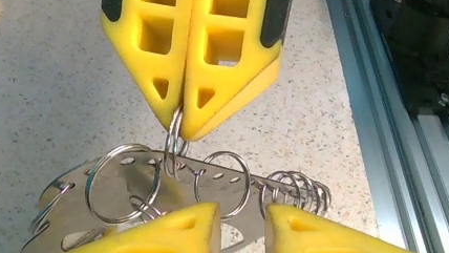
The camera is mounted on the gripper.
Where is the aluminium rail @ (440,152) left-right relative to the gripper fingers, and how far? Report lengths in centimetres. Approximately 18.0 centimetres right.
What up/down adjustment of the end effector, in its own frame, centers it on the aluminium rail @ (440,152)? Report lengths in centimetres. Shift 15.8 centimetres down.
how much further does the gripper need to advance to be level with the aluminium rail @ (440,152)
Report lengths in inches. About 9.2 inches, forward only.
